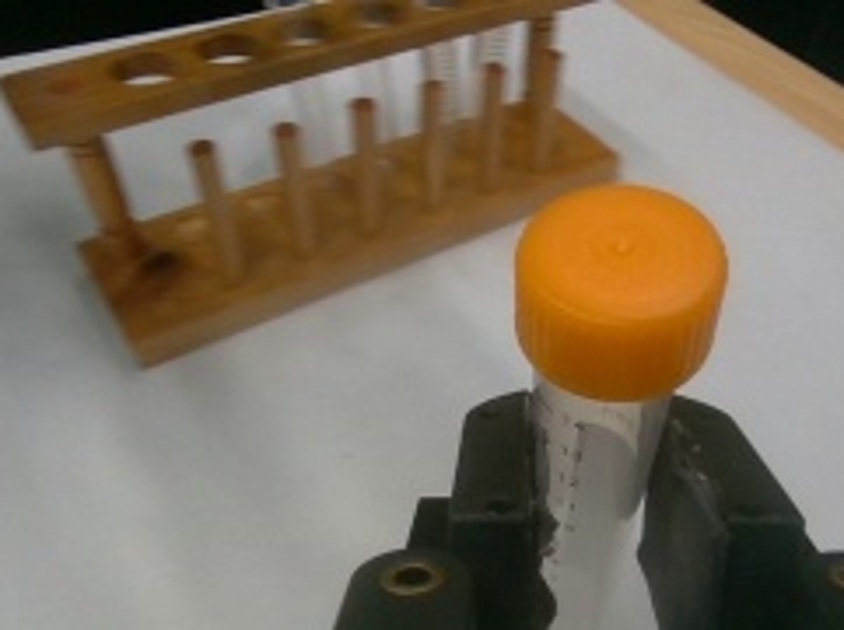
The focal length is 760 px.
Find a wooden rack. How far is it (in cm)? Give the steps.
Pixel: (201, 271)
Endpoints: (94, 216), (553, 101)
Size in pixels = √((553 − 94)² + (216 − 101)²) = 473 px
Real size ≈ 19.4 cm
Depth = focal length × real size ÷ size in pixels = 760 × 19.4 ÷ 473 = 31.2 cm
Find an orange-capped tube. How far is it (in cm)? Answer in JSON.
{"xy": [628, 320], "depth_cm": 6.6}
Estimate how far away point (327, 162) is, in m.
0.377
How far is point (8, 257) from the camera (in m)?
0.321
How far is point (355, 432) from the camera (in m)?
0.276
